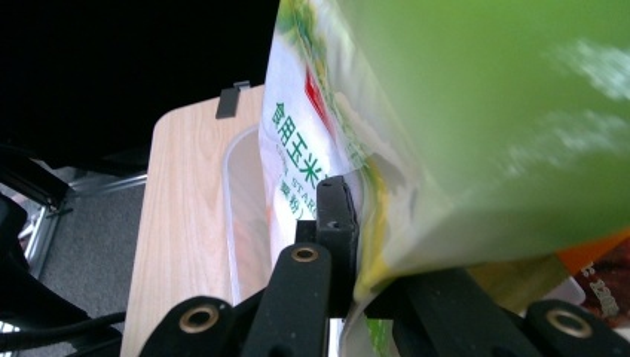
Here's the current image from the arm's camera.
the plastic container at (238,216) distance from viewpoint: 17.4 centimetres.
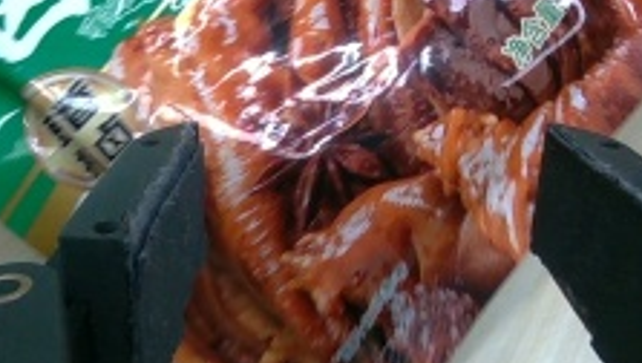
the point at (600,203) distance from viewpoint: 8.4 centimetres.
